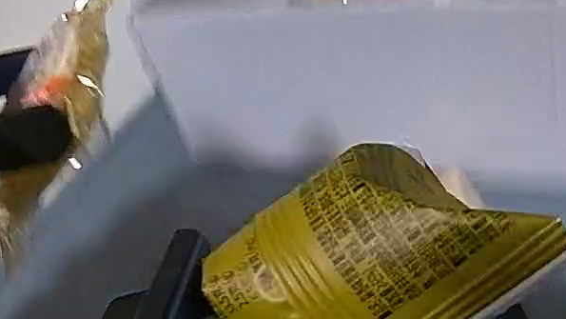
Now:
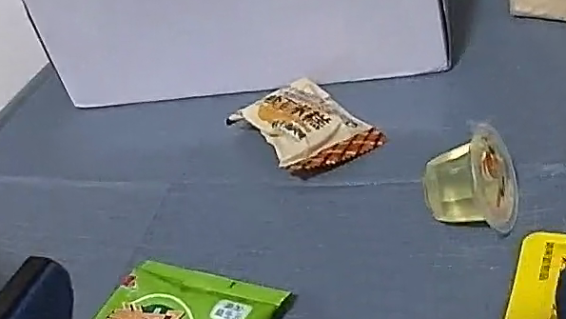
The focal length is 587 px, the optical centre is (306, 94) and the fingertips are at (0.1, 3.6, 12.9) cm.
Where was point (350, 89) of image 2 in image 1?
[503, 189]
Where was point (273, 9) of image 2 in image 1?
[431, 95]
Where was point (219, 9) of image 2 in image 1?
[368, 86]
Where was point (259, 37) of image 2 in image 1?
[409, 114]
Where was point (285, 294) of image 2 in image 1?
out of view
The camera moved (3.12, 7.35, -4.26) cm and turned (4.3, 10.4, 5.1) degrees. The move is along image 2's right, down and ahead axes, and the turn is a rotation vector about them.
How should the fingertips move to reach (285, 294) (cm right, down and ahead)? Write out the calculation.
Match in image 1: out of view, so can't triangulate
Depth ≈ 23.7 cm
Right of the camera ≈ -0.9 cm
Down from the camera ≈ 8.4 cm
From the fingertips = (right, down, depth) − fingertips = (-0.9, 8.4, 23.7) − (0.1, 3.6, 12.9) = (-1.0, 4.8, 10.8) cm
Between the fingers? no
